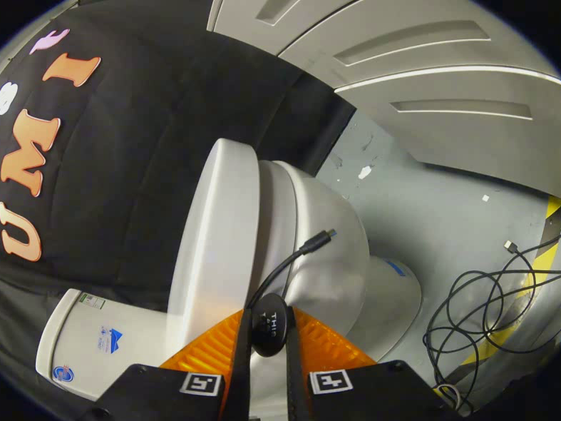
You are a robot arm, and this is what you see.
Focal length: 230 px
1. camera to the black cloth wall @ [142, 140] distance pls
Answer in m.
The depth is 0.838 m.
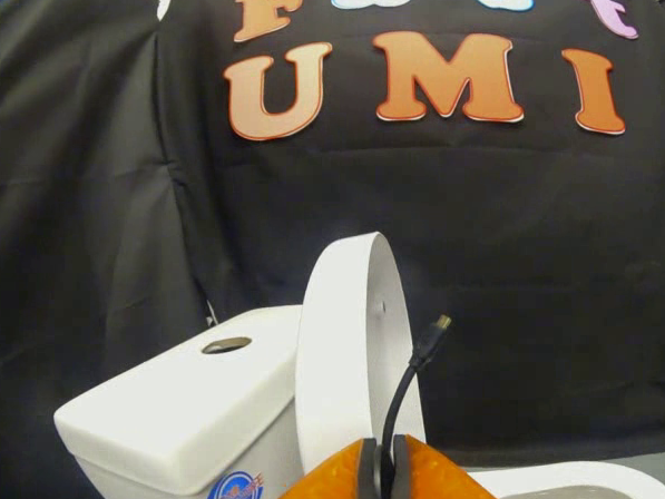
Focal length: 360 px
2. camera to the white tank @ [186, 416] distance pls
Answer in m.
The depth is 0.230 m.
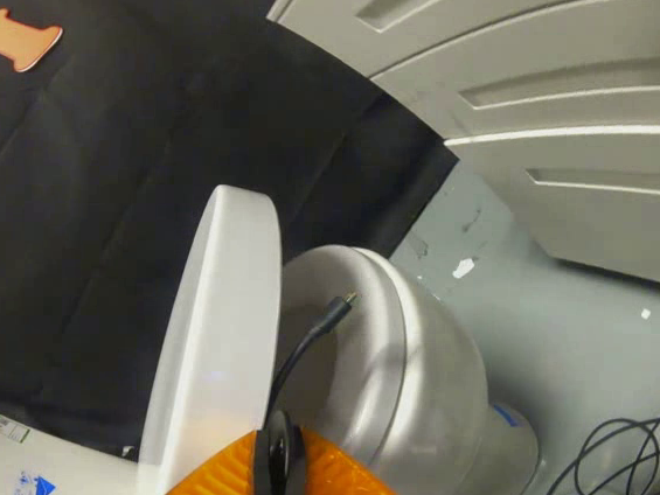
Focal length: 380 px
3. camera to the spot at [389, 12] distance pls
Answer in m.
The depth is 0.268 m.
